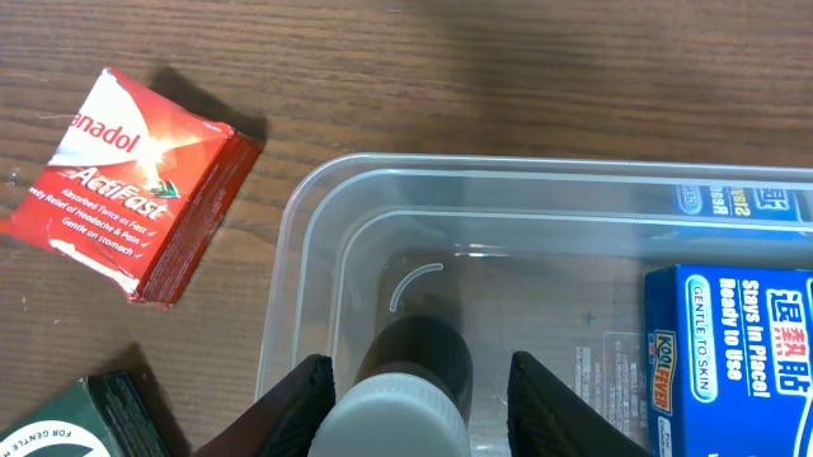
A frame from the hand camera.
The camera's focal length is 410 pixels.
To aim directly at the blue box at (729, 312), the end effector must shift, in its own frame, down.
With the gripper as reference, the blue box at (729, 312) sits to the right.
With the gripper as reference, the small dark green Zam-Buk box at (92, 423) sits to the left.
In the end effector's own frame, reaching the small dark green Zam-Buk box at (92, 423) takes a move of 4.9 inches to the left, 2.6 inches down and 1.5 inches forward.
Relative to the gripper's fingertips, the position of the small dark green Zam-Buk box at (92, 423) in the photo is lower.
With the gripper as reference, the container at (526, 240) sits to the right.
